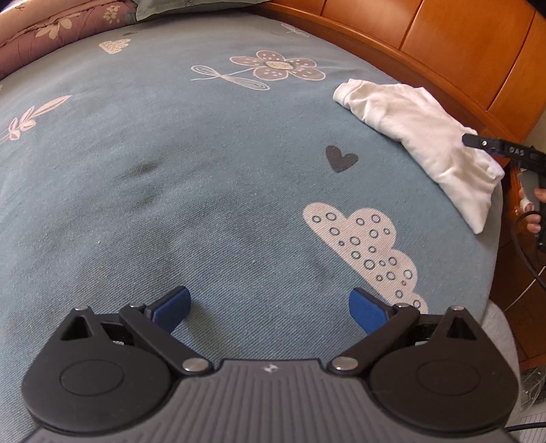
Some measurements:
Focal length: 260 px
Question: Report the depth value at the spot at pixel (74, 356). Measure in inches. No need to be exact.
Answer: about 2 inches

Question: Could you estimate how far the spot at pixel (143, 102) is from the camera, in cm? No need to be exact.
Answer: about 26 centimetres

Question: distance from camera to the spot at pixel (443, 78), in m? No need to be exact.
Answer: about 0.41 metres

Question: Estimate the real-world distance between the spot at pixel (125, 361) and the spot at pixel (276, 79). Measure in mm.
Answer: about 397 millimetres

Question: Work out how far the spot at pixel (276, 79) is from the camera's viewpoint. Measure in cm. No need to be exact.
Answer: about 34 centimetres

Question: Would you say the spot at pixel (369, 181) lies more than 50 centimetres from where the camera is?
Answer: no

